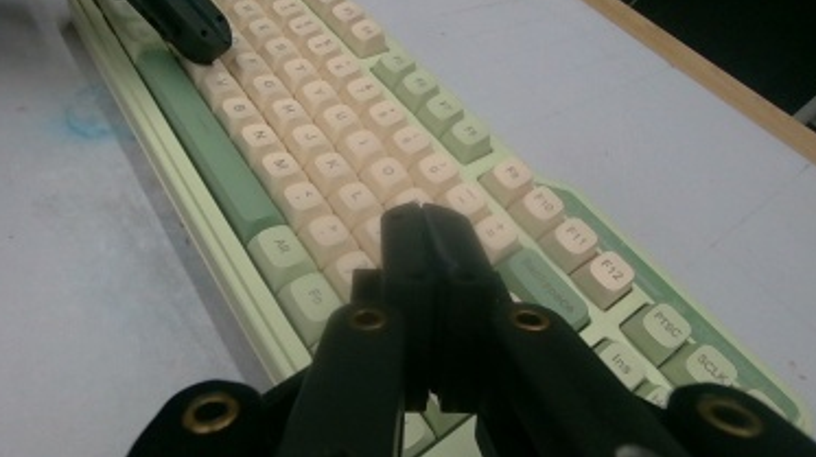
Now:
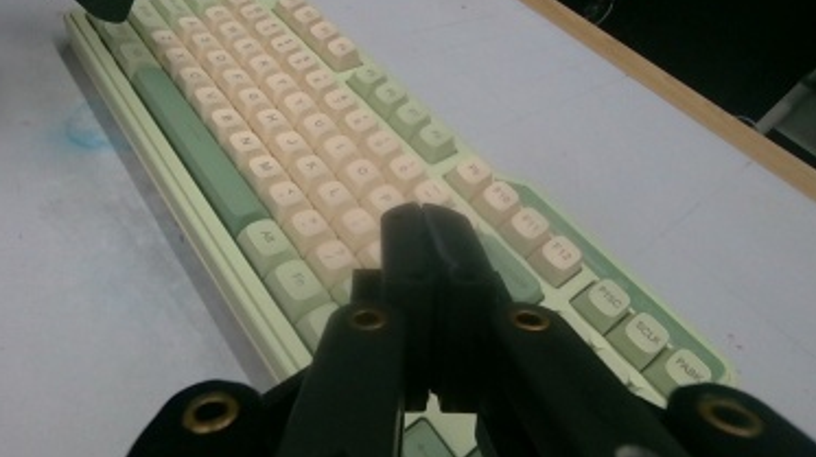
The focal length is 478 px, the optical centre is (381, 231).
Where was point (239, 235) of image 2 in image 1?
[250, 242]
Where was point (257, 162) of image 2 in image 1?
[271, 160]
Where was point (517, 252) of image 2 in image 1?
[559, 268]
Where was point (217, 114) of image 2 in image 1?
[229, 104]
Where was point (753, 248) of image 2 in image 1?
[815, 262]
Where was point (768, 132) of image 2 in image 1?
[805, 126]
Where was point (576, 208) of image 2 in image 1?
[619, 214]
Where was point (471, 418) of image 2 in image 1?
out of view
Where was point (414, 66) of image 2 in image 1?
[443, 52]
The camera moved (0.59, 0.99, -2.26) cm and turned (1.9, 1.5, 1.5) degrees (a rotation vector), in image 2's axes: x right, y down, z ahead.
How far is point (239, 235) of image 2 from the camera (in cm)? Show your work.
Match in image 1: (250, 242)
Lens distortion: small
Corrected for the turn = (250, 242) rotated by (-1.9, -1.5, -1.5) degrees = (237, 262)
Disparity in y = 262 - 235 = 27 px
Pixels from centre = 262 - 231 = 31 px
Depth = (focal length * move down - pixels from centre * move ahead) / disparity = (478 * 0.99 - 31 * (-2.26)) / 27 = (473.22 - (-70.06)) / 27 = 543.28 / 27 = 20.1 cm
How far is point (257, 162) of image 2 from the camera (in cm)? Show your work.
Match in image 1: (271, 160)
Lens distortion: small
Corrected for the turn = (271, 160) rotated by (-1.9, -1.5, -1.5) degrees = (257, 179)
Disparity in y = 179 - 162 = 17 px
Pixels from centre = 179 - 231 = -52 px
Depth = (focal length * move down - pixels from centre * move ahead) / disparity = (478 * 0.99 - (-52) * (-2.26)) / 17 = (473.22 - 117.52) / 17 = 355.7 / 17 = 20.9 cm
